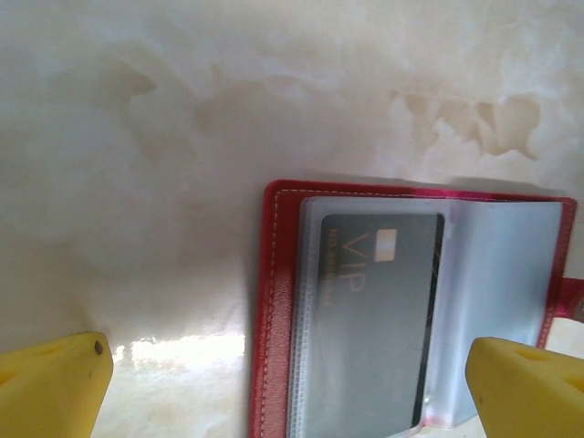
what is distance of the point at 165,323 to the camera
10.7 centimetres.
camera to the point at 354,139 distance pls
12.3 centimetres.
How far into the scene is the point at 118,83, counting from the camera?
9.2 centimetres.
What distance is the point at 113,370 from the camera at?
10.4 centimetres.
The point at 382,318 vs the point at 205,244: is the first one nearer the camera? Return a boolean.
False
